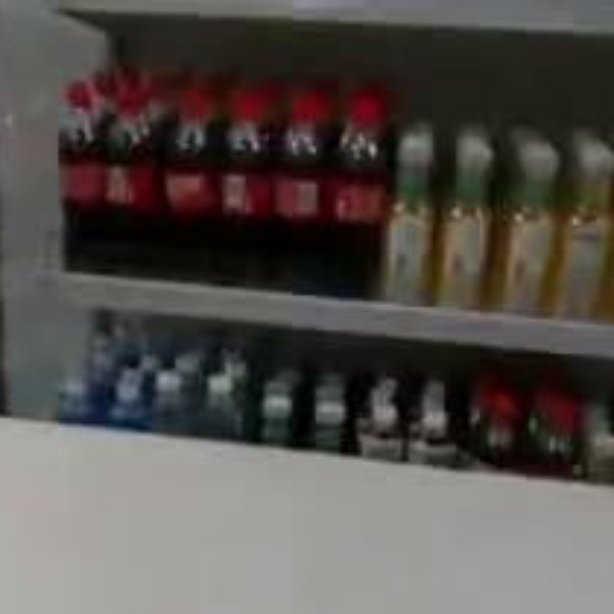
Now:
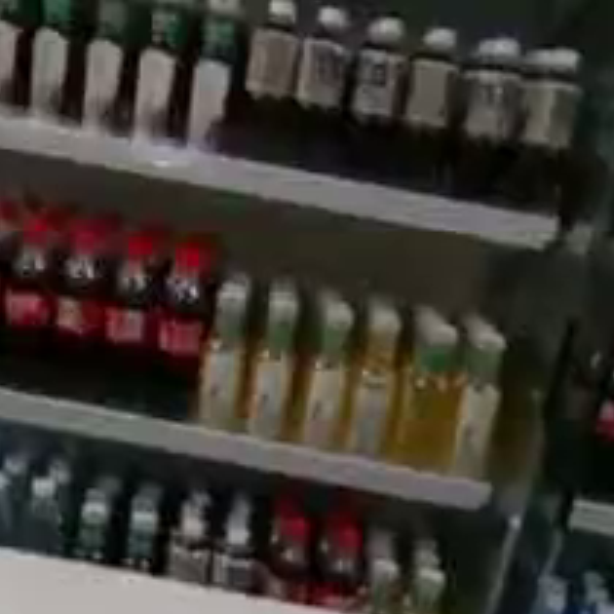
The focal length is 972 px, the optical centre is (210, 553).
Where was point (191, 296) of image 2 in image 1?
[369, 156]
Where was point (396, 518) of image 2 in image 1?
[610, 390]
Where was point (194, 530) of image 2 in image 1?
[385, 417]
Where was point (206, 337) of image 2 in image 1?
[388, 201]
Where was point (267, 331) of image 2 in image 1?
[457, 186]
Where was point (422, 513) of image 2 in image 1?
out of view
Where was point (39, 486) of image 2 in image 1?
[215, 384]
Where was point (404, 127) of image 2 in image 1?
out of view
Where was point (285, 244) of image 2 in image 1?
[469, 84]
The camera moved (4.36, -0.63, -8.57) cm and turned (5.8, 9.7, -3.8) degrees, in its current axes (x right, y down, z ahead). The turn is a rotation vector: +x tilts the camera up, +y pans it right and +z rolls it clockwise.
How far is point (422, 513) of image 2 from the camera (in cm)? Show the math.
Same point in image 1: out of view, so can't triangulate
Estimated depth ≈ 156.3 cm
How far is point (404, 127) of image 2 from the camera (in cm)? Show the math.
Same point in image 1: out of view, so can't triangulate
Estimated depth ≈ 125.2 cm
